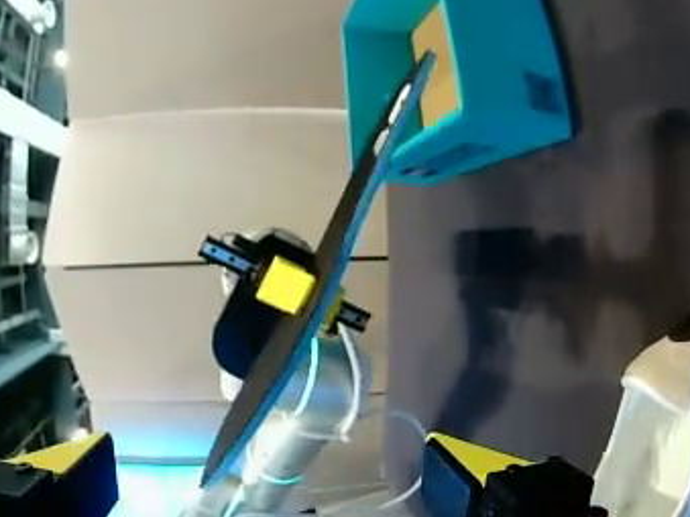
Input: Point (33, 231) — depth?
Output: 5.01 meters
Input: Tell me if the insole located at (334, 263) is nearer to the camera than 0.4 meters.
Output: Yes
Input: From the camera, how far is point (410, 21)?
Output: 0.67 meters
